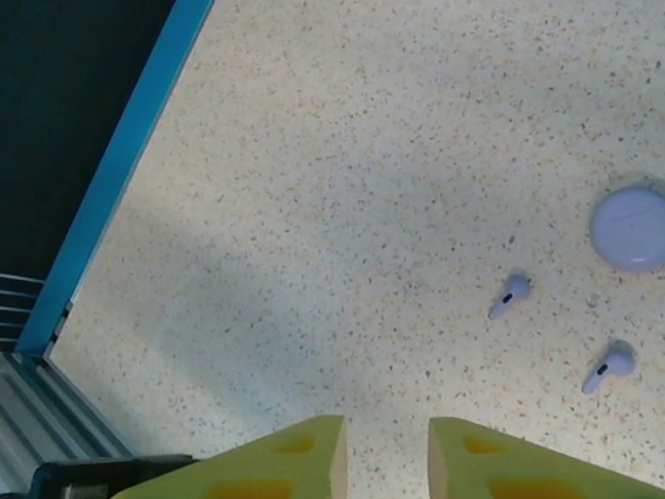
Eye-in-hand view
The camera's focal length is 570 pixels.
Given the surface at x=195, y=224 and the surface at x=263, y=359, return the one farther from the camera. surface at x=195, y=224
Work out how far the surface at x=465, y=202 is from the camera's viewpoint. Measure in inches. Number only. 15.2
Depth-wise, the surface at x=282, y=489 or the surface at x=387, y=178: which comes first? surface at x=282, y=489
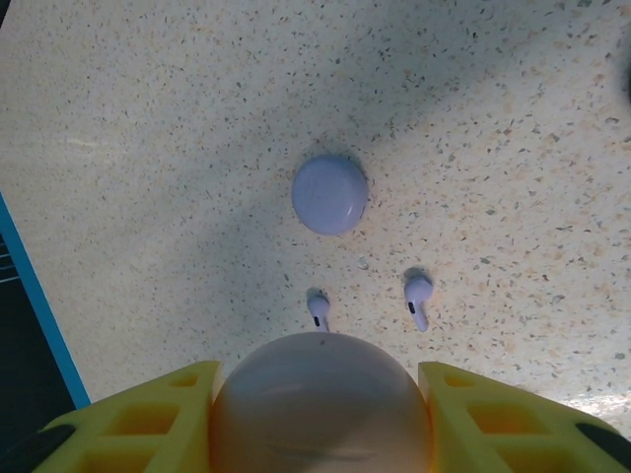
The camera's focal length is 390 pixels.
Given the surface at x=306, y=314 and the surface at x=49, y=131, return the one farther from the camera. surface at x=49, y=131
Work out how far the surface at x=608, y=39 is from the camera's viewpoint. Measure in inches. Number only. 6.4
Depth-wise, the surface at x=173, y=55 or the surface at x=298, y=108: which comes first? surface at x=298, y=108
